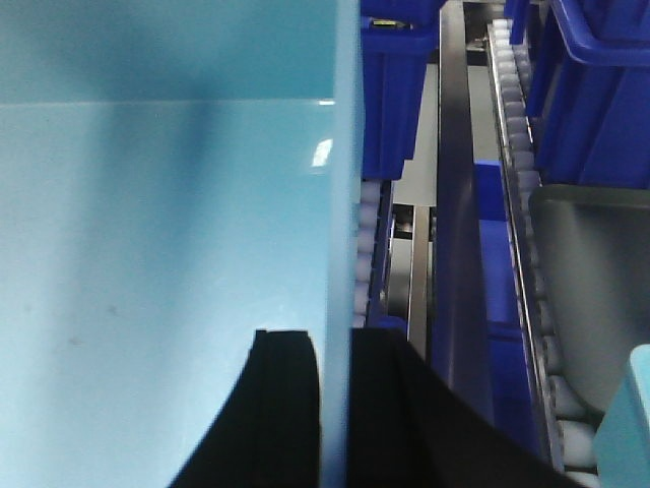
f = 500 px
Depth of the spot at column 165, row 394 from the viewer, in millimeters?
about 197 mm
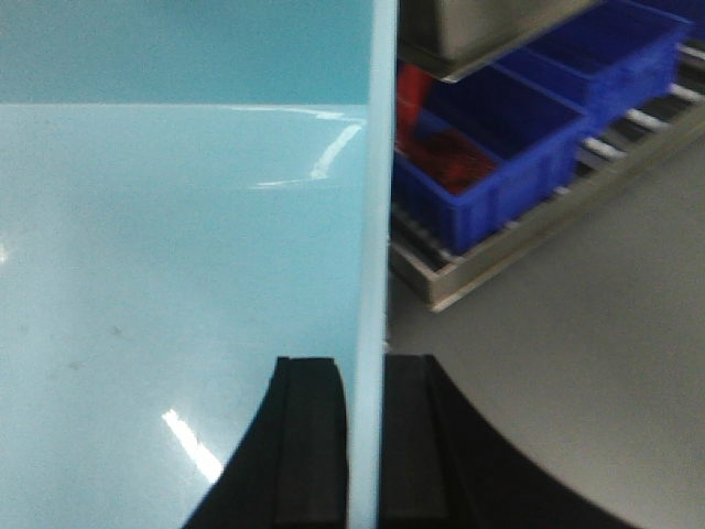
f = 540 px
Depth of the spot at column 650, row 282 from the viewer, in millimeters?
about 1061 mm
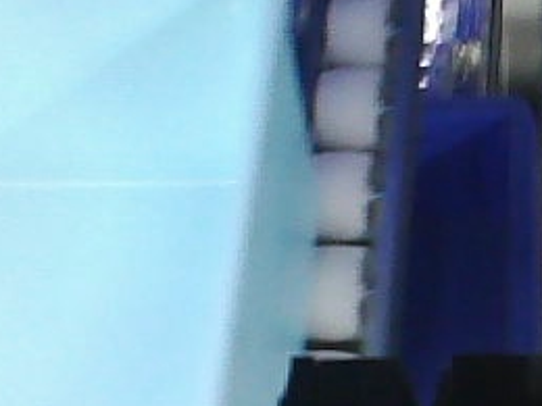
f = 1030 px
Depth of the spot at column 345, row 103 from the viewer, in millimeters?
about 363 mm
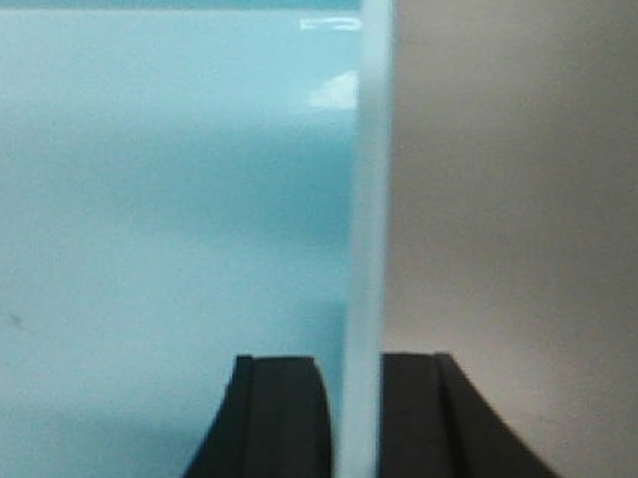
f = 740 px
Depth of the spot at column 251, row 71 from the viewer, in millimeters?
about 222 mm
